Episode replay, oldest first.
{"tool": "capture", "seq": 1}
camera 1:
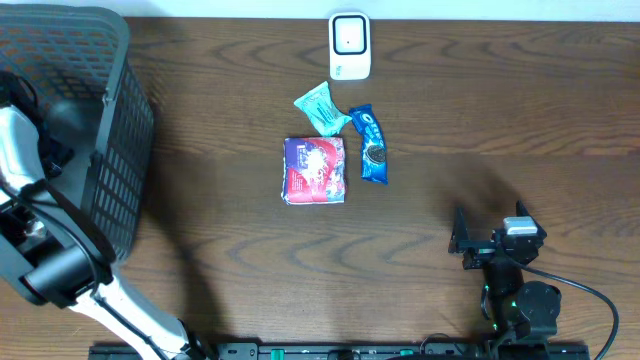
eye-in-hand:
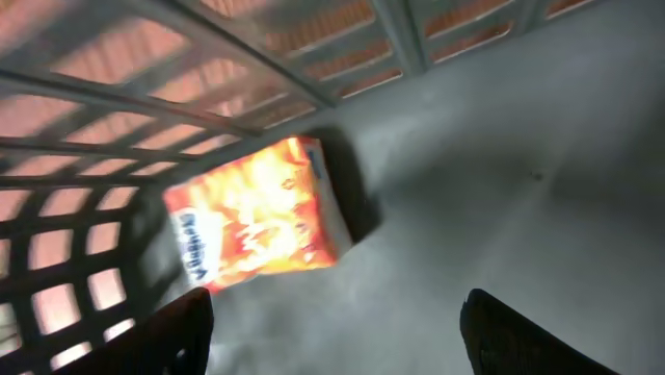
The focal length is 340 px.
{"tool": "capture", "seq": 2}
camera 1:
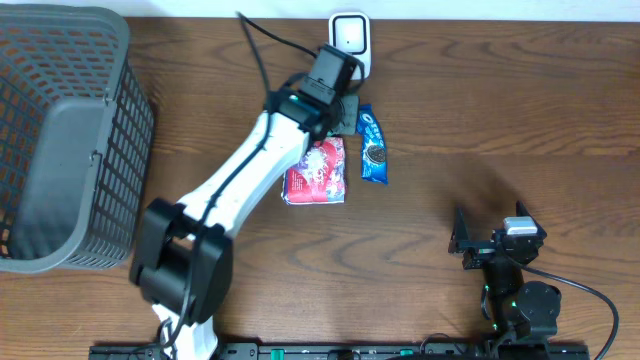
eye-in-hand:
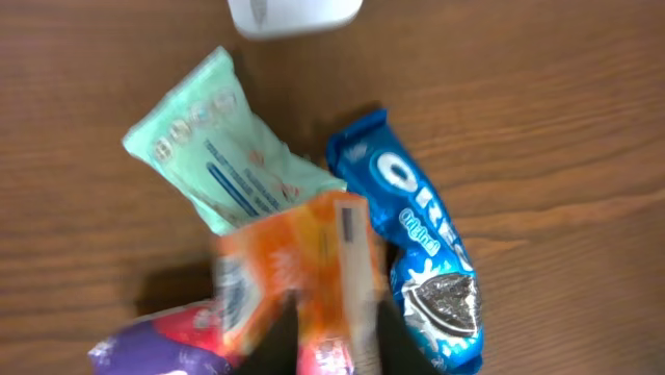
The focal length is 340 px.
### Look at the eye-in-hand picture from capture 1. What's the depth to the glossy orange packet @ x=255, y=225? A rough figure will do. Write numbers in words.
one hundred forty millimetres

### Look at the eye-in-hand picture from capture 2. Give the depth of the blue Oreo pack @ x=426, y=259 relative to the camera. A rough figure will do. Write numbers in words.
one hundred ninety-one millimetres

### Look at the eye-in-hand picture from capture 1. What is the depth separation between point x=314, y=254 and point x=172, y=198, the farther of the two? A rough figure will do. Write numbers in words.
twenty-one millimetres

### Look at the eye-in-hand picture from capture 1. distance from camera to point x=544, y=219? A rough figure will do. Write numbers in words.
one hundred thirty millimetres

